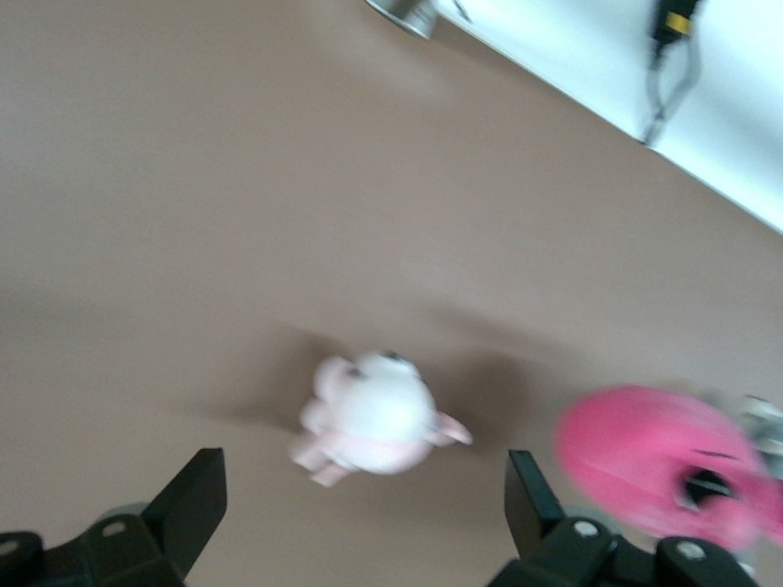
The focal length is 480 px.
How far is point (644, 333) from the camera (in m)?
0.745
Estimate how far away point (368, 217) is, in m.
0.560
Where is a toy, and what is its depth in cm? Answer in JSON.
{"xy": [371, 421], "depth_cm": 41.4}
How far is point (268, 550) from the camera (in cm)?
56.1
